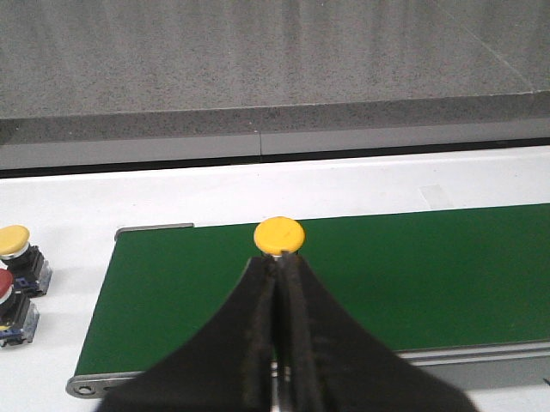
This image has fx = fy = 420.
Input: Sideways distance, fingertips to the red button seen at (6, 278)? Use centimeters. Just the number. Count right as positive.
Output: -24
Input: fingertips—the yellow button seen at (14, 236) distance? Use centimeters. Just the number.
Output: 40
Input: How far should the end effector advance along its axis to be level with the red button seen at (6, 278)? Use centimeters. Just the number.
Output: 23
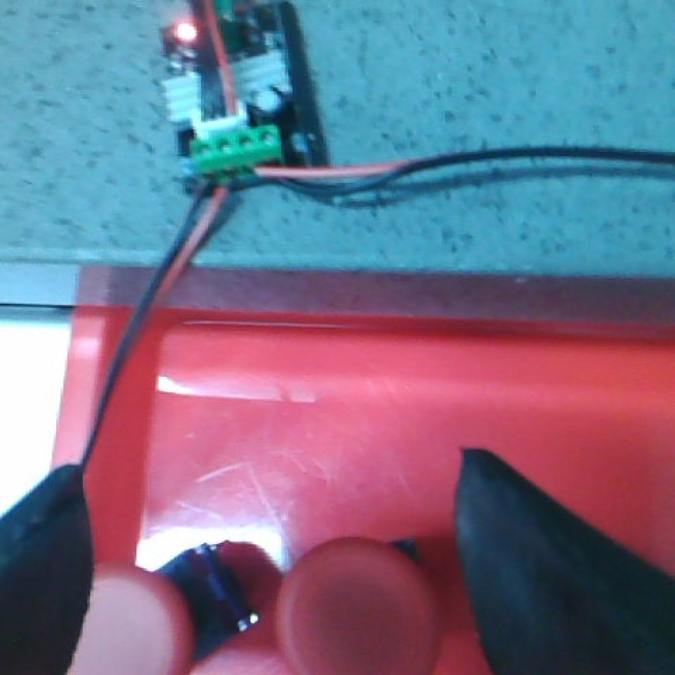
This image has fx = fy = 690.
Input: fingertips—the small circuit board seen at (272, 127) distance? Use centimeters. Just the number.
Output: 9
